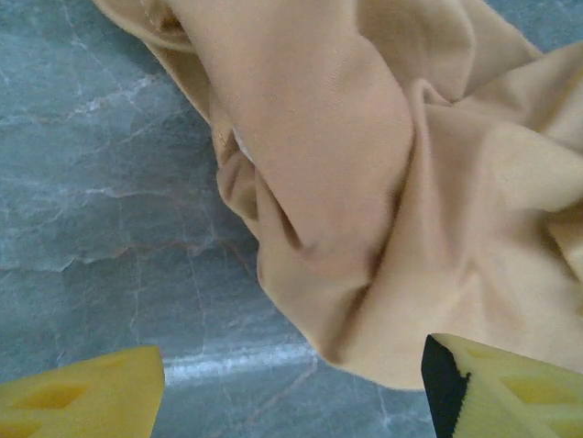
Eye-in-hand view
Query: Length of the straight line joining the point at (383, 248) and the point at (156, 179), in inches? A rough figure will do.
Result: About 3 inches.
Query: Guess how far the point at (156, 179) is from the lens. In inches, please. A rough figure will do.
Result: About 4 inches.
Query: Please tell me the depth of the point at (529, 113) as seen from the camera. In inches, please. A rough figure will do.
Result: About 5 inches.
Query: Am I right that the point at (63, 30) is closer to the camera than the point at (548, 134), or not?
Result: Yes.
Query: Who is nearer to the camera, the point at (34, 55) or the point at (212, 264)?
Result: The point at (34, 55).
